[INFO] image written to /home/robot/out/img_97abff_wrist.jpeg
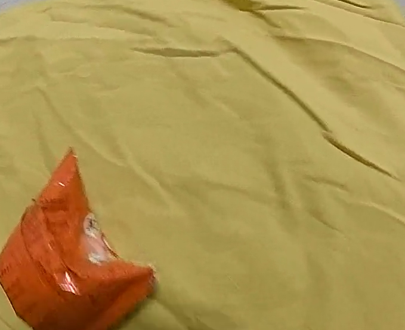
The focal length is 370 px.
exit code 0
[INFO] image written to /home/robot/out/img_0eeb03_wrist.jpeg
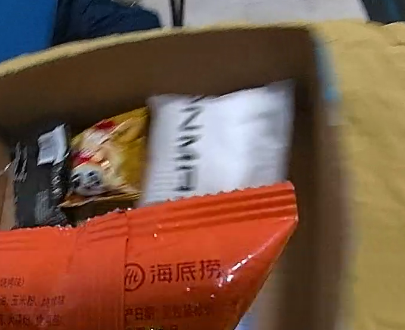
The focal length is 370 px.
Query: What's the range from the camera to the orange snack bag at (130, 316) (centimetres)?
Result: 5.8 centimeters
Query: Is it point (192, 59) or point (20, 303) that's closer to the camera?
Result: point (20, 303)
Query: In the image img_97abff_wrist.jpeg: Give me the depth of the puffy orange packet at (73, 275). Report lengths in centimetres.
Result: 14.9 centimeters
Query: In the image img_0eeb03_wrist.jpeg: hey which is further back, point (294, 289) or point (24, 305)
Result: point (294, 289)
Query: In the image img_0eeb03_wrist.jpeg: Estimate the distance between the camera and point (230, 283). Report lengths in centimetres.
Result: 5.8 centimeters
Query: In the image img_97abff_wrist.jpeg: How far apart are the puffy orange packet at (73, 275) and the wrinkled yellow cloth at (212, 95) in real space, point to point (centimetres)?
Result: 12.5 centimeters
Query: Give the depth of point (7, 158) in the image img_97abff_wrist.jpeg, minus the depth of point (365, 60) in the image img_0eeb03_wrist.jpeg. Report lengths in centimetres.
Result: -14.5 centimeters
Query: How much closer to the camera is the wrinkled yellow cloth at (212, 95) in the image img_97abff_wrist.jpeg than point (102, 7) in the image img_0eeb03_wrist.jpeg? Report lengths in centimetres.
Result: 62.0 centimeters
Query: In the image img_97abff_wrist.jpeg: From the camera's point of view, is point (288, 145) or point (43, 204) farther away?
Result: point (288, 145)
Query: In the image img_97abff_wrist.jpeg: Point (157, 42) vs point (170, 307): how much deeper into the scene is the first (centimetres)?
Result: 4.4 centimeters
